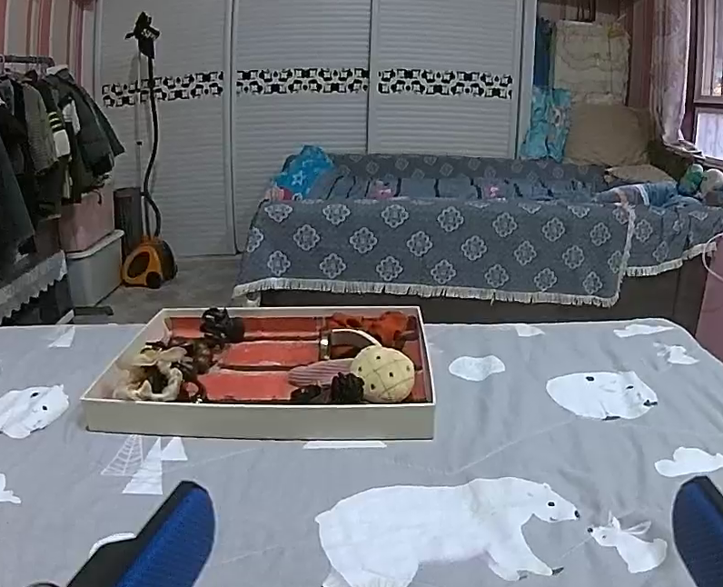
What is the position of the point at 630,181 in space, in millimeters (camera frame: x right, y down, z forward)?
(1581, -688, 3013)

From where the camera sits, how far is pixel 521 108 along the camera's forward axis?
3.562m

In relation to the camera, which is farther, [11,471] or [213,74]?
[213,74]

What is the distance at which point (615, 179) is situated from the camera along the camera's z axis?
3.174 meters

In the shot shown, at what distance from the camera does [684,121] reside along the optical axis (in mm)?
3152

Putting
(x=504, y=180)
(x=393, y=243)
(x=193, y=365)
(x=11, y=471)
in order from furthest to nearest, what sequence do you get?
(x=504, y=180)
(x=393, y=243)
(x=193, y=365)
(x=11, y=471)

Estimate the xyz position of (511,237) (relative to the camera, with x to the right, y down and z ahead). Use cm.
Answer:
(48.8, -18.6, 178.1)

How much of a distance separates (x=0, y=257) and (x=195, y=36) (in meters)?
2.152

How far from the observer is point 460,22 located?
11.081 ft

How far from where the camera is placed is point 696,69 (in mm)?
3016

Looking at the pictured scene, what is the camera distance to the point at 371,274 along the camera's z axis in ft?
5.904

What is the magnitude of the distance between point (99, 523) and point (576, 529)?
345 mm

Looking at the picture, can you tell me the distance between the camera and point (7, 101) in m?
1.845

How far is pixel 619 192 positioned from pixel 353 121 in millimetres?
1802

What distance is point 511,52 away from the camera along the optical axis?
343.6cm

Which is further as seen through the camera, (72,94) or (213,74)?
(213,74)

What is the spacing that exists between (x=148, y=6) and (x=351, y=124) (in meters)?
1.678

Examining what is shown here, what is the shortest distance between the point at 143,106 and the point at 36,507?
12.011 feet

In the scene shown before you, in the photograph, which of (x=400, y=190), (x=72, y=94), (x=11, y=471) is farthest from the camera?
(x=400, y=190)

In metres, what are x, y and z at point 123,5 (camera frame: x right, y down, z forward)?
(-1.706, -1.968, 3.257)

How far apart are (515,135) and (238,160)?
73.93 inches

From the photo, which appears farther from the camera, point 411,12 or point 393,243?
point 411,12

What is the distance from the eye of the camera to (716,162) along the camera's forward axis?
2.847m
